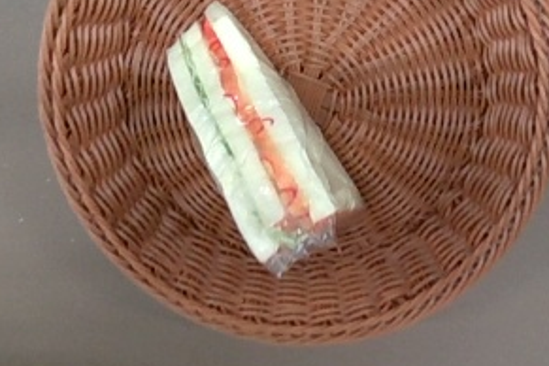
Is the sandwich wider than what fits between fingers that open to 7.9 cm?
no
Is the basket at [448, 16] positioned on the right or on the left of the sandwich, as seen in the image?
right
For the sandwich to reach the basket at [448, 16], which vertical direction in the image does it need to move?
up
